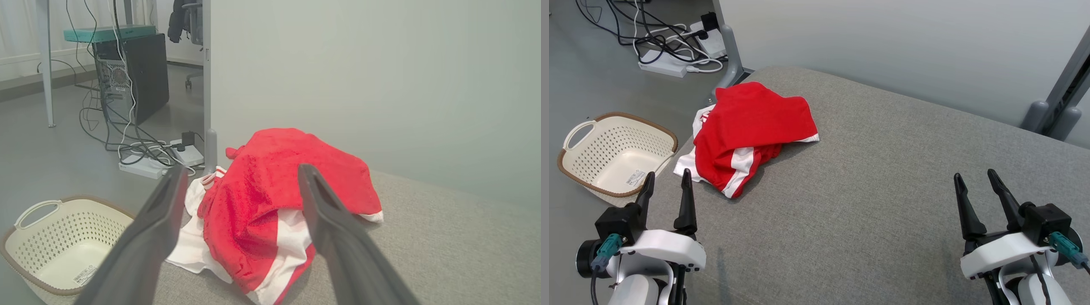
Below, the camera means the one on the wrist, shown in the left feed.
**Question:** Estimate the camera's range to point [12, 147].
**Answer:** 1.224 m, roughly.

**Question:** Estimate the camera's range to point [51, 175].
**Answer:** 1.062 m, roughly.

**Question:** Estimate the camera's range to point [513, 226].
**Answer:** 0.395 m, roughly.

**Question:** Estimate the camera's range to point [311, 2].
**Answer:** 0.688 m, roughly.

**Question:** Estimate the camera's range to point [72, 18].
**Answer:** 1.742 m, roughly.

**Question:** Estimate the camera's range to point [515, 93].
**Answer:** 0.624 m, roughly.

